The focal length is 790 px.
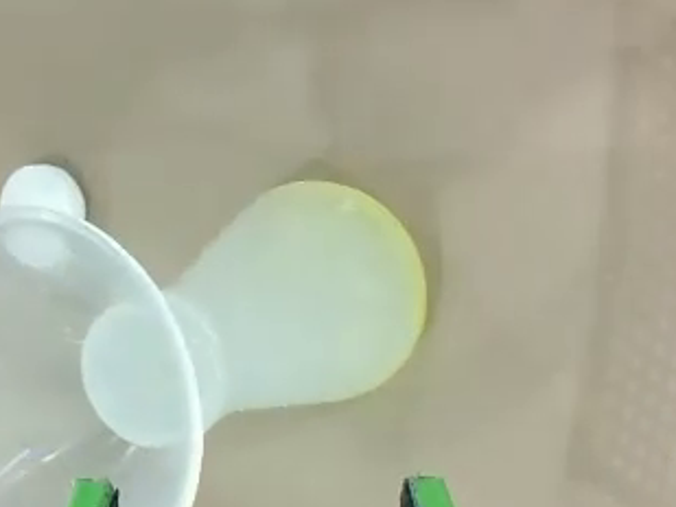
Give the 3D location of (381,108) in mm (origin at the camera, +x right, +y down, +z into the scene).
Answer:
(21, -68, 367)

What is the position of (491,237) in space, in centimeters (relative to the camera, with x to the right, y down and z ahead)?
(7.0, -0.8, 35.8)

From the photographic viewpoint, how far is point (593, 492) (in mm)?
354

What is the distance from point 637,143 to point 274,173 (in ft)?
0.57

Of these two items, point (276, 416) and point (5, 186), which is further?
point (5, 186)

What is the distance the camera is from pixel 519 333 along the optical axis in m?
0.36

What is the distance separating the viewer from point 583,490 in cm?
35.5

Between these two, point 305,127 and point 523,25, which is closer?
point 523,25

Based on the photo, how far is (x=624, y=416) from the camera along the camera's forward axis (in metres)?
0.35

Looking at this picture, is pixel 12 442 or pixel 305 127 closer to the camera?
pixel 12 442

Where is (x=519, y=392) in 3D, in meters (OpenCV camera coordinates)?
(0.086, 0.064, 0.361)

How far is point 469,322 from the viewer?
1.198ft

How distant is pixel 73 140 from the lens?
0.42 m

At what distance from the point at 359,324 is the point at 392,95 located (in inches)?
4.38

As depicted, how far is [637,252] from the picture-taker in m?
0.34

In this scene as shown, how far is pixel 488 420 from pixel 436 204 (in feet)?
0.34

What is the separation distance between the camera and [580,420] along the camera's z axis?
1.158 feet

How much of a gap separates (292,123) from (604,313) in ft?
0.57

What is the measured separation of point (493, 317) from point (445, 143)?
83 millimetres

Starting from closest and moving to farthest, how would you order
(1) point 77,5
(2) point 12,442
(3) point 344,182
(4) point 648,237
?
(2) point 12,442 → (4) point 648,237 → (3) point 344,182 → (1) point 77,5

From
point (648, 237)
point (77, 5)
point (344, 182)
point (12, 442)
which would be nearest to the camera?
point (12, 442)

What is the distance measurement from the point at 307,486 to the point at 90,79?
0.25m

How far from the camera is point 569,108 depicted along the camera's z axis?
1.117 ft
